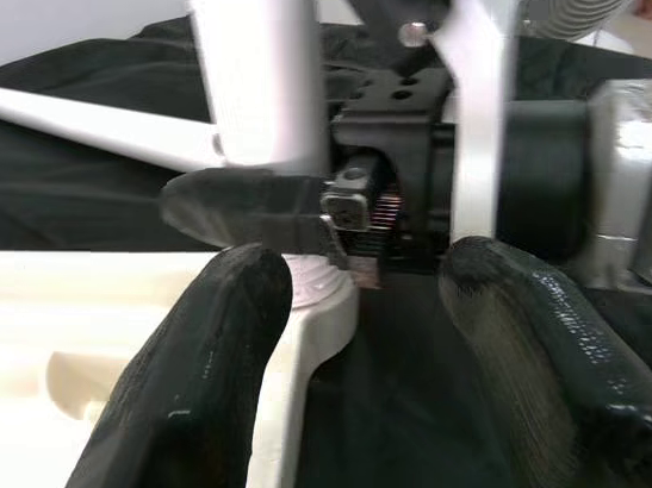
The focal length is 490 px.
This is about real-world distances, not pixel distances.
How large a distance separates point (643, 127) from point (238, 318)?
0.296 ft

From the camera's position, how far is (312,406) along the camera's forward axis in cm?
19.8

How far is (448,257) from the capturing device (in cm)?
10.5

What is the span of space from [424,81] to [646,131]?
2.01 inches

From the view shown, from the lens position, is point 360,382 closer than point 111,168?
Yes

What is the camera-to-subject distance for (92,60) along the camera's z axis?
0.535m

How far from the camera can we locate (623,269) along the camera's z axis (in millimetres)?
114

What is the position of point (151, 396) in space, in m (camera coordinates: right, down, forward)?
(-0.021, 0.019, 0.061)

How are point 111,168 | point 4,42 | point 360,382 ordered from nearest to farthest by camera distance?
1. point 360,382
2. point 111,168
3. point 4,42

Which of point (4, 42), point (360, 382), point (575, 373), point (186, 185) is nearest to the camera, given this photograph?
point (575, 373)

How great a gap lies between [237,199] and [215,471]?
83 mm

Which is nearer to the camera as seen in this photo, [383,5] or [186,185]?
[383,5]

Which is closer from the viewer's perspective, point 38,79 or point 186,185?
point 186,185

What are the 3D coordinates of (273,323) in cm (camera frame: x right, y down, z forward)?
(-1.0, 1.5, 9.3)

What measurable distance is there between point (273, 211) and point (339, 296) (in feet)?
0.233

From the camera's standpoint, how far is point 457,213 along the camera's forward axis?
0.375ft

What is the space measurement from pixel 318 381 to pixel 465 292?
128 millimetres

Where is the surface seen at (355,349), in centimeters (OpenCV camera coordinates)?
(1.4, 4.6, 21.6)

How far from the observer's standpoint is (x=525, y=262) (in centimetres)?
8.0

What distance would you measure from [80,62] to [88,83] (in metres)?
0.053

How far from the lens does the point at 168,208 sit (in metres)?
0.153

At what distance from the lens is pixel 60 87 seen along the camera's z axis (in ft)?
1.635

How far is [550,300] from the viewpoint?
0.227ft
